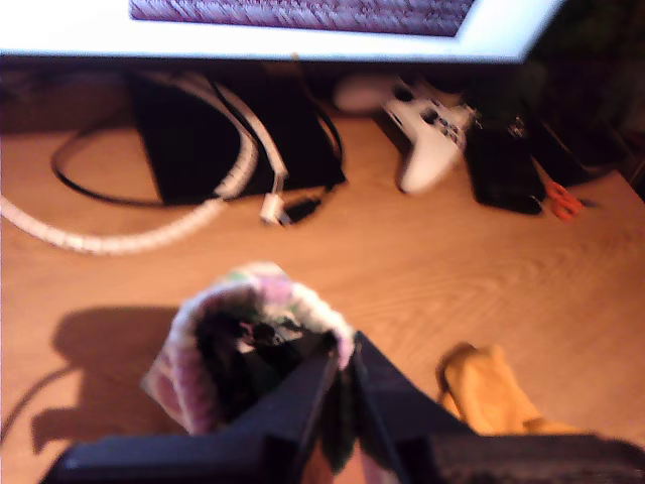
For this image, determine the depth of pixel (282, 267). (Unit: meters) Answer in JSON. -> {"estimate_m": 0.390}
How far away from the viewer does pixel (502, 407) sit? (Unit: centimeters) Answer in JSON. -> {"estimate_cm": 36.0}
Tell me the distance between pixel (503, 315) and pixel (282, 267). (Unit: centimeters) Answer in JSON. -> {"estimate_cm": 22.3}
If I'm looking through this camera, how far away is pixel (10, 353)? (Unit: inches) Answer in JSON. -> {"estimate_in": 11.4}
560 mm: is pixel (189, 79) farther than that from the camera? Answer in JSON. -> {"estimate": false}
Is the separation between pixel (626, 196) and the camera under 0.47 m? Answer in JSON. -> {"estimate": false}
